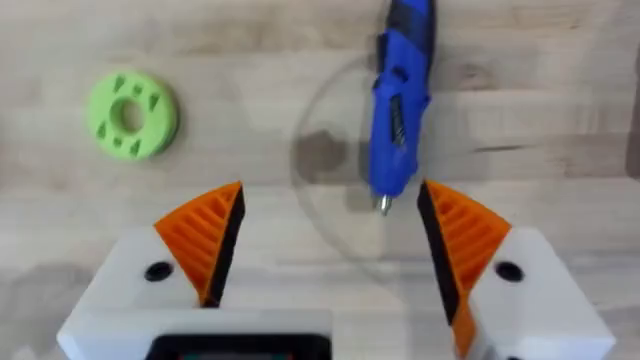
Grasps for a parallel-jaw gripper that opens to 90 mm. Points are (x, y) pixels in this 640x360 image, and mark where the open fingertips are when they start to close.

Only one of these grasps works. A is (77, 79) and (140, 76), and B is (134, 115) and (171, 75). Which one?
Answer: B

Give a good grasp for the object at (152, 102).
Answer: [[146, 68], [173, 151]]

